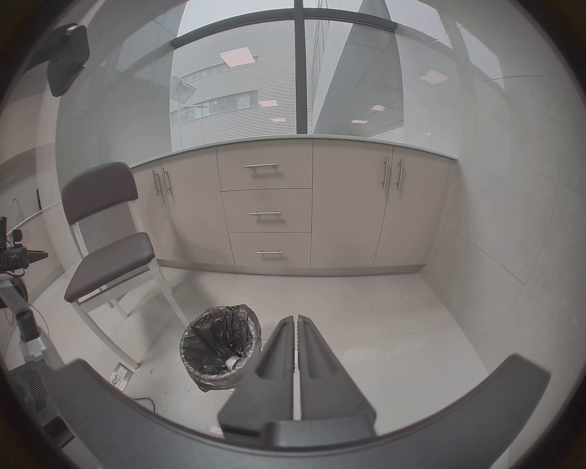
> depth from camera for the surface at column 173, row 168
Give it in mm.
694
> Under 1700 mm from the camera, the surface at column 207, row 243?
yes
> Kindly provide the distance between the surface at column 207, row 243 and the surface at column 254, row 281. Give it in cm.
37.2
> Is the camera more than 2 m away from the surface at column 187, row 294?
no
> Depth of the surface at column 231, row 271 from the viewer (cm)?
103.6
